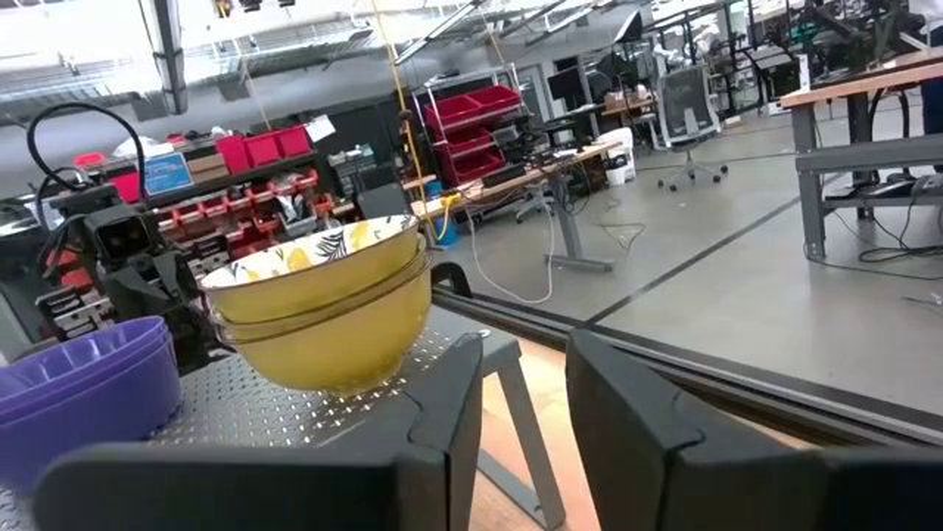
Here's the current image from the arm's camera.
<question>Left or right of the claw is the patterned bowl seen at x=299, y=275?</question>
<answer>left</answer>
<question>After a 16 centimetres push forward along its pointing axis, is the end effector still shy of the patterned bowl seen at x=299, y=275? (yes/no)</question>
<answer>no</answer>
